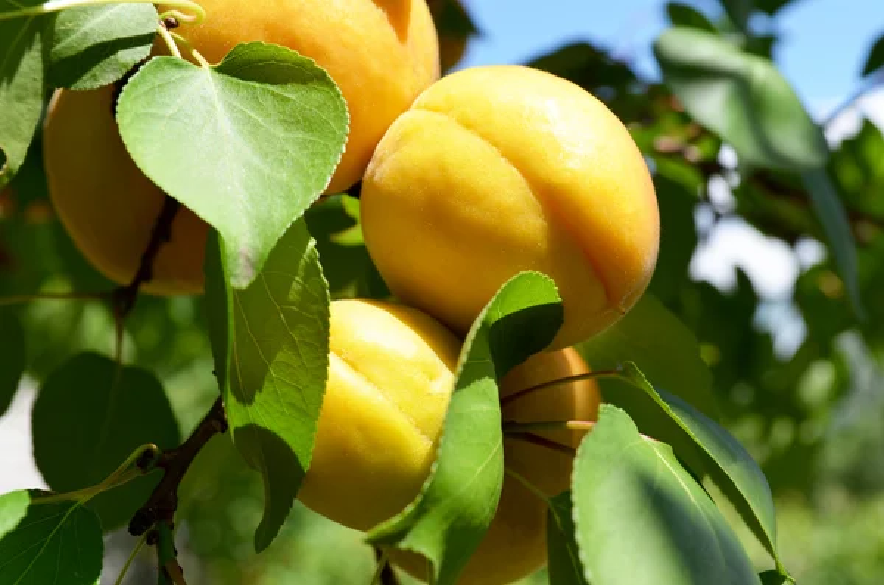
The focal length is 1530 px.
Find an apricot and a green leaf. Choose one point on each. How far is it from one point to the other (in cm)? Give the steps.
Apricot: at (510, 199), depth ≈ 24.7 cm
Green leaf: at (271, 364), depth ≈ 23.7 cm
Gap across the image ≈ 4.6 cm
Depth gap = 24.7 - 23.7 = 1.0 cm
Distance = √(gap across the image² + depth gap²) = √(4.6² + 1.0²) = 4.7 cm
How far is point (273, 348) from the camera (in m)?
0.24
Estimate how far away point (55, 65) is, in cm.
24.8
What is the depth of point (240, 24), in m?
0.26
